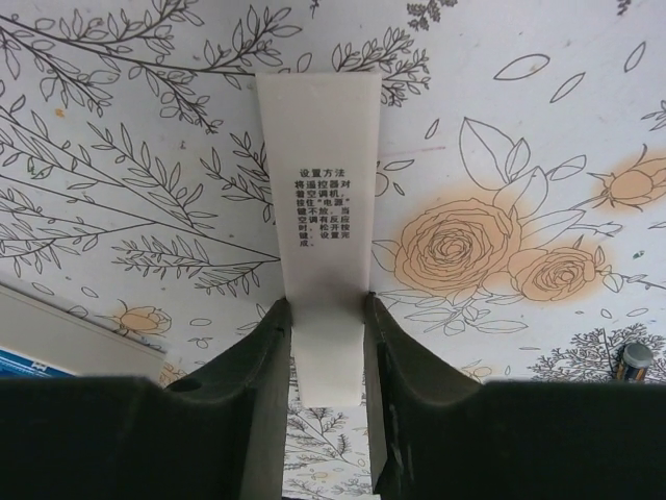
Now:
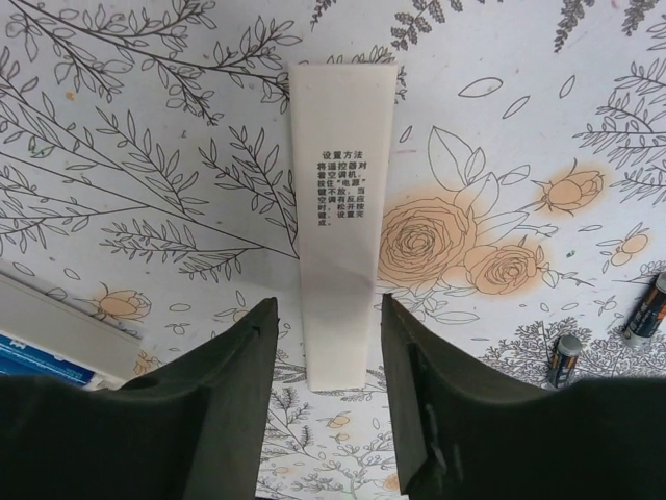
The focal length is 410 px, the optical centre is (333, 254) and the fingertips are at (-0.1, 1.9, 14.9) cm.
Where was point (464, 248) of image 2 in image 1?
[507, 252]
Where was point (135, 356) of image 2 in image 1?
[161, 369]
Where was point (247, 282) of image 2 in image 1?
[266, 296]
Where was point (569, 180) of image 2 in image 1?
[637, 170]
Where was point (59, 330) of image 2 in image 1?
[81, 349]
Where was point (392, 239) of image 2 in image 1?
[423, 245]
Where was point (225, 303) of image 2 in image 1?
[246, 317]
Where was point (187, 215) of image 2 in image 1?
[197, 229]
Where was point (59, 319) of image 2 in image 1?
[81, 337]
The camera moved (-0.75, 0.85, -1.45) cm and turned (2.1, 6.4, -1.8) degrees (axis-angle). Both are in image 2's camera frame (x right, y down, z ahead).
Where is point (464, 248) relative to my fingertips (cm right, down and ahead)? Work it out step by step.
Same point in image 1: (507, 252)
Lens distortion: small
With the camera's turn undone = (507, 252) rotated by (-2.1, -6.4, 1.8) degrees = (455, 271)
Shift in y = 271 − 248 = 23 px
Pixels from centre = 271 − 254 = 17 px
Depth = (focal length × move down − pixels from centre × move ahead) / shift = (410 × 0.85 − 17 × (-1.45)) / 23 = (348.5 − (-24.65)) / 23 = 373.15 / 23 = 16.2 cm
Right of the camera = (x − centre x) × depth / focal length = (464 − 333) × 16.2 / 410 = 5.2 cm
Down from the camera = (y − centre y) × depth / focal length = (248 − 254) × 16.2 / 410 = -0.2 cm
From the fingertips = (right, down, depth) − fingertips = (5.2, -0.2, 16.2) − (-0.1, 1.9, 14.9) = (5.3, -2.1, 1.3) cm
Between the fingers? no
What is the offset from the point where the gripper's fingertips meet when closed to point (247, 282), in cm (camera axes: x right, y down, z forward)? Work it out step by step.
Same point in image 1: (266, 296)
Lens distortion: small
With the camera's turn undone = (266, 296) rotated by (-2.1, -6.4, 1.8) degrees = (216, 310)
Shift in x = 216 − 247 = -31 px
Pixels from centre = 216 − 333 = -117 px
Depth = (focal length × move right − pixels from centre × move ahead) / shift = (410 × (-0.75) − (-117) × (-1.45)) / (-31) = (-307.5 − 169.65) / (-31) = -477.15 / (-31) = 15.4 cm
Right of the camera = (x − centre x) × depth / focal length = (247 − 333) × 15.4 / 410 = -3.2 cm
Down from the camera = (y − centre y) × depth / focal length = (282 − 254) × 15.4 / 410 = 1.1 cm
From the fingertips = (right, down, depth) − fingertips = (-3.2, 1.1, 15.4) − (-0.1, 1.9, 14.9) = (-3.1, -0.8, 0.5) cm
Between the fingers? maybe
